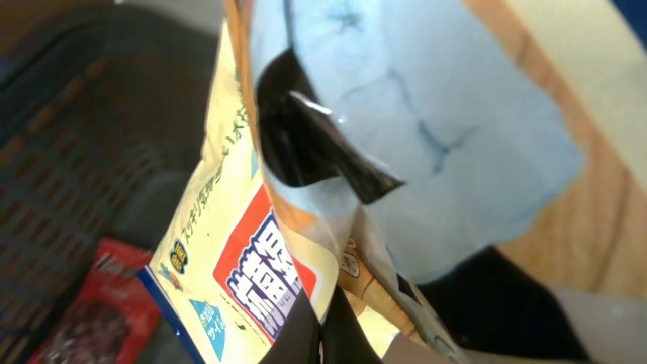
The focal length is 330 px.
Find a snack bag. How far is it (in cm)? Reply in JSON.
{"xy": [106, 325], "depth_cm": 36.0}
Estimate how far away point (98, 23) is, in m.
0.336
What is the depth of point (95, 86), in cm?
34.9
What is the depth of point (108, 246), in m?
0.406
